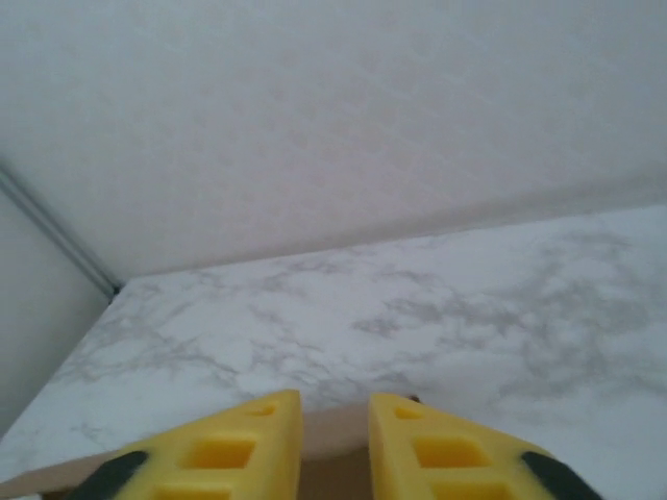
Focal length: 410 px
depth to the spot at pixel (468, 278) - 52.7 cm.
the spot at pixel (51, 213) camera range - 79.3 cm.
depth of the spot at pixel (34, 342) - 76.0 cm.
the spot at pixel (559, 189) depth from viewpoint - 55.5 cm.
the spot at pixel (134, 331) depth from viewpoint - 71.7 cm.
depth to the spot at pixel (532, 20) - 42.8 cm.
